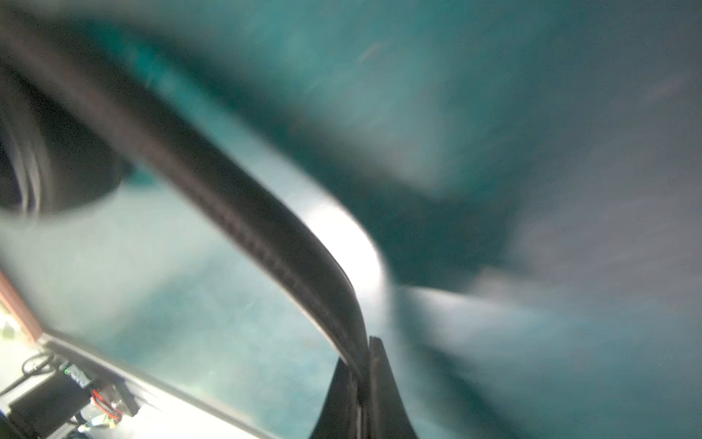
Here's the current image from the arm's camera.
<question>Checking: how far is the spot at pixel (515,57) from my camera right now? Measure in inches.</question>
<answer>about 2.9 in</answer>
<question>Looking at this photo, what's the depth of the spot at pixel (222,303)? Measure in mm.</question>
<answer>about 176 mm</answer>
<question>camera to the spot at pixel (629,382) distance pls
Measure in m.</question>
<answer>about 0.094 m</answer>
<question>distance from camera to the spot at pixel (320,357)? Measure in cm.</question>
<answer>about 15.9 cm</answer>
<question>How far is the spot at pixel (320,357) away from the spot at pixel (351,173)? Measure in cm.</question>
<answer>about 11.7 cm</answer>
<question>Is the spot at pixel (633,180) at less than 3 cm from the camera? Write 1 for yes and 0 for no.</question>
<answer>0</answer>
